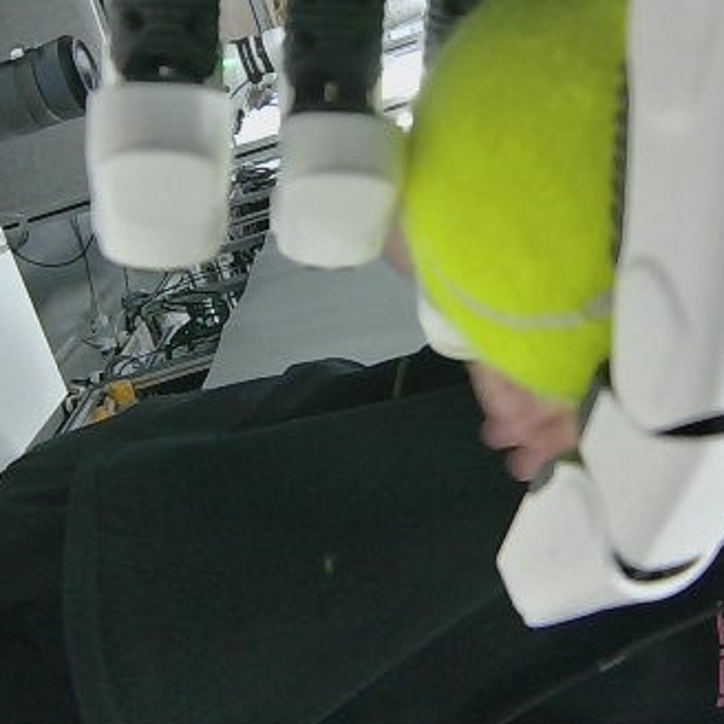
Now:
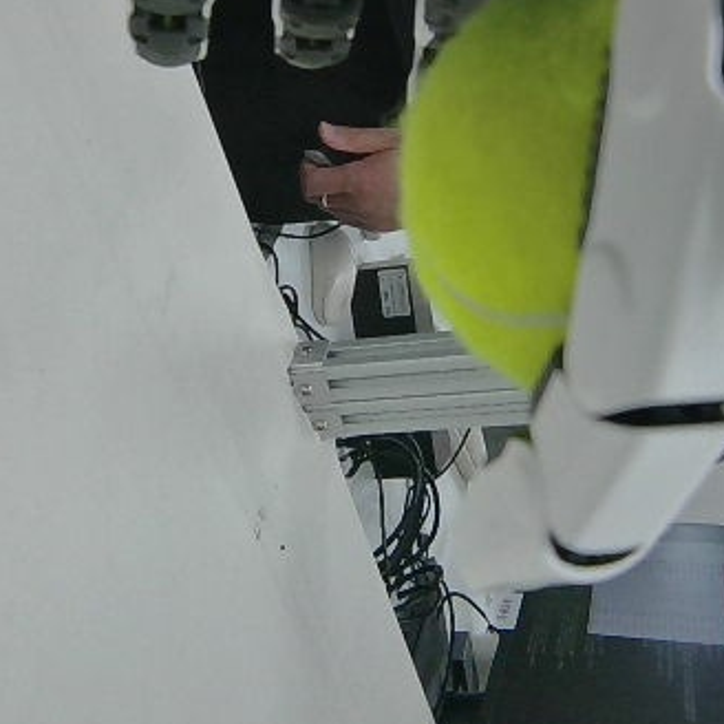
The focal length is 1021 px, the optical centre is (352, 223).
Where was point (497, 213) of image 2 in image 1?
moved
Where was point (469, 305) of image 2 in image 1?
moved
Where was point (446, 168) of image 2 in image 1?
moved
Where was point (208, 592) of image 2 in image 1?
out of view
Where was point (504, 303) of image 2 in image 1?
moved
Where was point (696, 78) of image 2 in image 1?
moved
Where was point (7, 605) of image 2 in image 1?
out of view
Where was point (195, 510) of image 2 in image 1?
out of view
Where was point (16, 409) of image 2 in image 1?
out of view
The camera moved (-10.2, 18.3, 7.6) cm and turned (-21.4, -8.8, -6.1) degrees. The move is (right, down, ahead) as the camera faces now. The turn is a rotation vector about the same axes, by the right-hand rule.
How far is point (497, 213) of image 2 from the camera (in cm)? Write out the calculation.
In image 1: it moved, so can't triangulate
Depth ≈ 11.0 cm
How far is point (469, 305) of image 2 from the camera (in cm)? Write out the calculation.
In image 1: it moved, so can't triangulate
Depth ≈ 11.7 cm
